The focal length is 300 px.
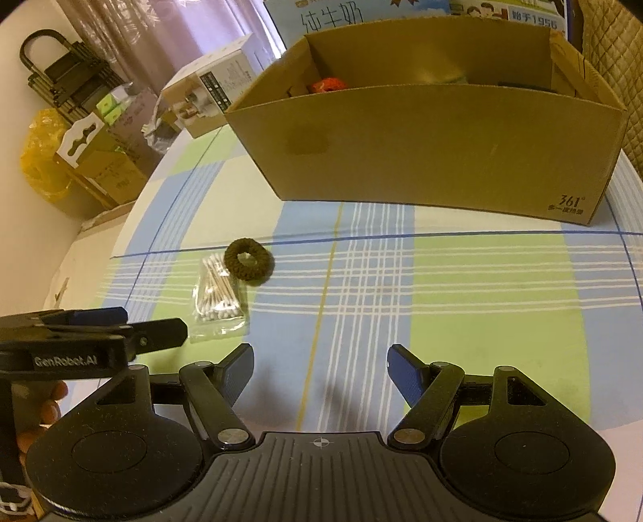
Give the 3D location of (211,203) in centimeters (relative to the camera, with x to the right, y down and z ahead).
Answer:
(-15.2, -10.3, 38.8)

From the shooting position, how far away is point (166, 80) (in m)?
1.256

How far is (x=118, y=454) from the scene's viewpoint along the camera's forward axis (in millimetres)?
43

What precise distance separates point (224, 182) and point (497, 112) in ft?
1.182

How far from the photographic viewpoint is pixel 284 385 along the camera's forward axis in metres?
0.229

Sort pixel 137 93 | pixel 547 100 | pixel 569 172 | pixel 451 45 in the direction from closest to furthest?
pixel 547 100
pixel 569 172
pixel 451 45
pixel 137 93

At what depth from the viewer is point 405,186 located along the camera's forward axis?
25.3 centimetres

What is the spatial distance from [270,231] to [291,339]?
5.03 inches

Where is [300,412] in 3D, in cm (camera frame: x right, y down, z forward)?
(-1.6, 10.2, 21.3)

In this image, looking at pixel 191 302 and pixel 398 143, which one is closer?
pixel 398 143

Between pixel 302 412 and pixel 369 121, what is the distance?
8.80 inches

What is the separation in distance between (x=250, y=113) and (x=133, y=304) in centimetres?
28.8

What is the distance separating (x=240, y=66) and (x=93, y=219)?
1.326 m

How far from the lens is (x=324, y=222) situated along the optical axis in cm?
30.0

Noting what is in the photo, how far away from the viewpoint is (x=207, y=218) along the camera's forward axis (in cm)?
37.3

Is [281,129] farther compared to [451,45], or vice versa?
[451,45]

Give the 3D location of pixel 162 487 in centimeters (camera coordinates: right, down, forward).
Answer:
(-2.8, 3.7, 3.8)

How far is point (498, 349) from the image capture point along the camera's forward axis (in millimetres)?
186

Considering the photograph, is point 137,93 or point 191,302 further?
point 137,93

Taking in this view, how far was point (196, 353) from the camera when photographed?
0.272m

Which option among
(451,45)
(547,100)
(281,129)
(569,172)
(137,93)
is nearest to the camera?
(547,100)

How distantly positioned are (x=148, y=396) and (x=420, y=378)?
86mm

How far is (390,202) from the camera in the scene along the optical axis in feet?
0.915
